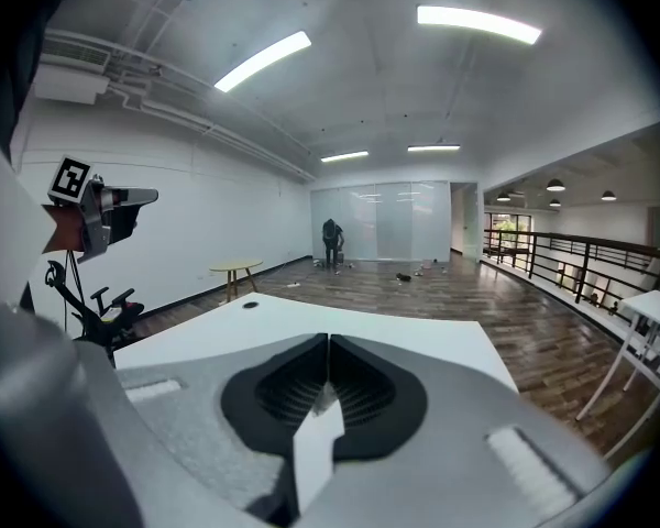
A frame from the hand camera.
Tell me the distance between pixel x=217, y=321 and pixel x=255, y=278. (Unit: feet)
10.0
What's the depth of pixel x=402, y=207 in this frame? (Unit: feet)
13.1
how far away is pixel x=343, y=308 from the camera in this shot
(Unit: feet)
6.6
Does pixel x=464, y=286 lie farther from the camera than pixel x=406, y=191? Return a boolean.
False
